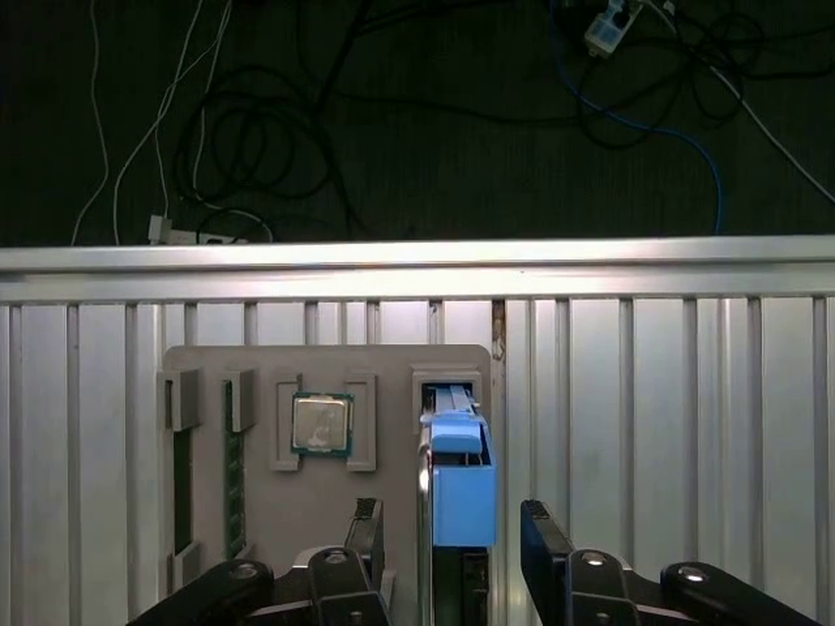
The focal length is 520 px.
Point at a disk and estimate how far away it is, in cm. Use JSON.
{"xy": [459, 470], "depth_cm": 16.8}
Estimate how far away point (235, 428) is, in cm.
30.1
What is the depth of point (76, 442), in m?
0.337
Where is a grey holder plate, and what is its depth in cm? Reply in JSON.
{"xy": [260, 373], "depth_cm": 32.2}
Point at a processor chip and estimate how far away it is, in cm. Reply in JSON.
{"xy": [320, 425], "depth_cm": 31.0}
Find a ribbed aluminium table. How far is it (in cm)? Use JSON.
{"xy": [679, 391], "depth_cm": 32.4}
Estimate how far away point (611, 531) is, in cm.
32.4
